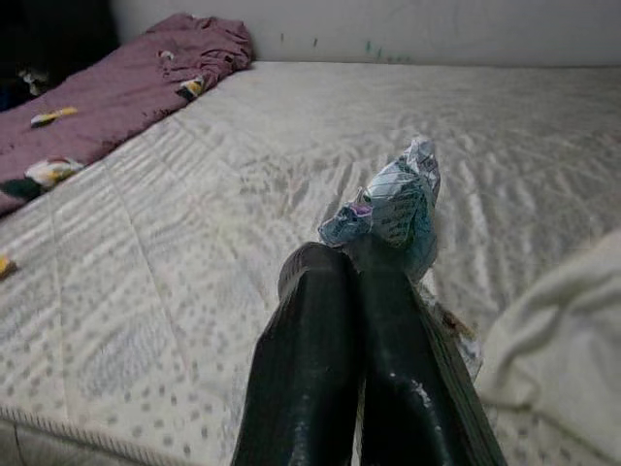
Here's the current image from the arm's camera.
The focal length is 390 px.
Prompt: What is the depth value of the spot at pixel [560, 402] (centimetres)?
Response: 30.2

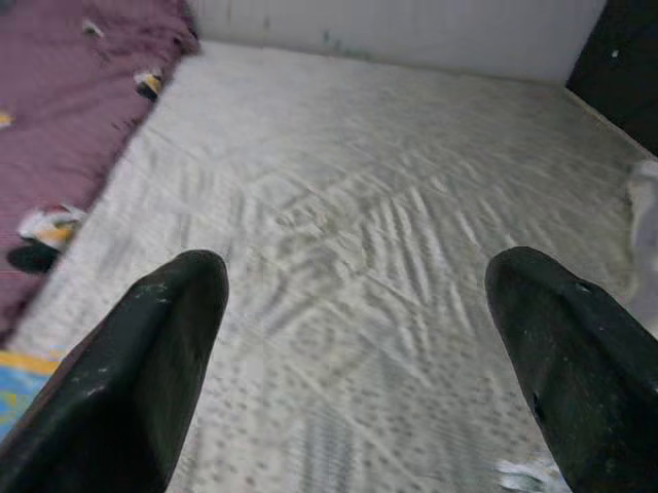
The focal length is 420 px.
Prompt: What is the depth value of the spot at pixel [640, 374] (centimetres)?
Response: 5.8

